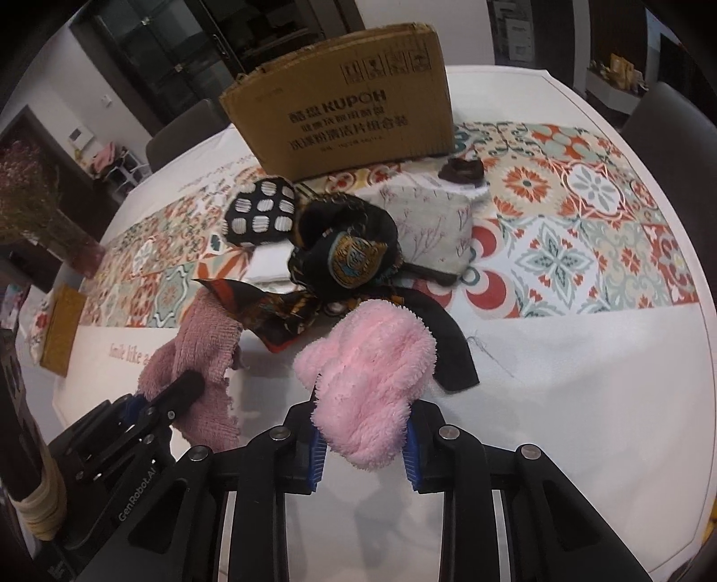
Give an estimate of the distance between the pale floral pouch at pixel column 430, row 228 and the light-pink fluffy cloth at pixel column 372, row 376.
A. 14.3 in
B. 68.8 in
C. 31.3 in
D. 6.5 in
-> D
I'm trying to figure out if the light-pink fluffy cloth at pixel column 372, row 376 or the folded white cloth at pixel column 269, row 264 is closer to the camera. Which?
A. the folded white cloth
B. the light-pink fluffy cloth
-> B
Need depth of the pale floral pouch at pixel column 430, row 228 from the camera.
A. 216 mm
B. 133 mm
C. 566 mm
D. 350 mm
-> A
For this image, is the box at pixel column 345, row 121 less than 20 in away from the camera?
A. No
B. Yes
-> B
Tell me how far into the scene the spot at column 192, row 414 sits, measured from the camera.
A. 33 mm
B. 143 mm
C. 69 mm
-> B
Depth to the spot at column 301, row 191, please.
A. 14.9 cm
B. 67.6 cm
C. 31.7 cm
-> C
